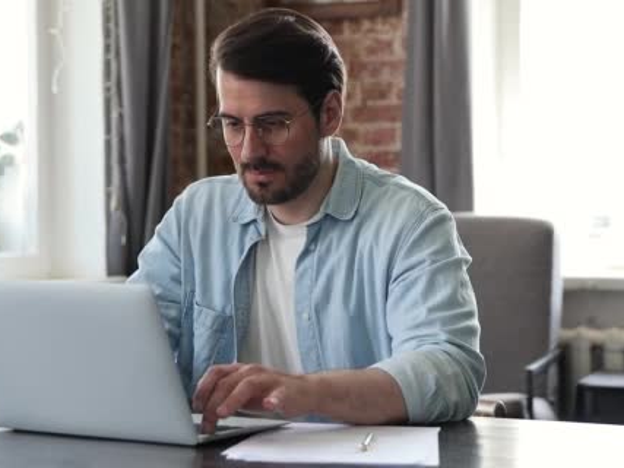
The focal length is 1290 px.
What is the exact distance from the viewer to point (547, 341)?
376 cm

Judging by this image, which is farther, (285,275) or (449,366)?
(285,275)

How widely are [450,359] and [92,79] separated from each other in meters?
2.63

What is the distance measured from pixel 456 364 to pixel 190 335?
56 cm

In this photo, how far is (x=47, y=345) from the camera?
5.63ft

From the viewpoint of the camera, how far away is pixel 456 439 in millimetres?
1750

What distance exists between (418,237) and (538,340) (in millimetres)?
1729

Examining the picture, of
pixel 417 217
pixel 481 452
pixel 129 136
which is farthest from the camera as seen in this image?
pixel 129 136

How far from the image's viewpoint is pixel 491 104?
15.5 ft

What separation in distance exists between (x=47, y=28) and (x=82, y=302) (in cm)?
286

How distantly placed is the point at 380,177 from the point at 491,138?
8.21 ft

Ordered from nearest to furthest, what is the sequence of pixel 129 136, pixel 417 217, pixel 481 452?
1. pixel 481 452
2. pixel 417 217
3. pixel 129 136

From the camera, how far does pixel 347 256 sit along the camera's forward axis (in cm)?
219

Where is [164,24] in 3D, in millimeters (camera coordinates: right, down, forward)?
(-490, -696, 4274)

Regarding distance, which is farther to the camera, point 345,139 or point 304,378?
point 345,139

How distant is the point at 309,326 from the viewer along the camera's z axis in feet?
7.25

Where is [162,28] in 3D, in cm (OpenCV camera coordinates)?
(-50, -68, 428)

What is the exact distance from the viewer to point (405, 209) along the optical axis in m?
2.17

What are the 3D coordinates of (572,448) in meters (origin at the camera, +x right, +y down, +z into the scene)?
(0.34, 0.28, 1.67)

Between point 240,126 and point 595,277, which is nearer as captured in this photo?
point 240,126

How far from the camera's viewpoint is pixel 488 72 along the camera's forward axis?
4.71 metres

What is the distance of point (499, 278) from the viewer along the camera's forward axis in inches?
148

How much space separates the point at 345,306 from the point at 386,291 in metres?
0.08
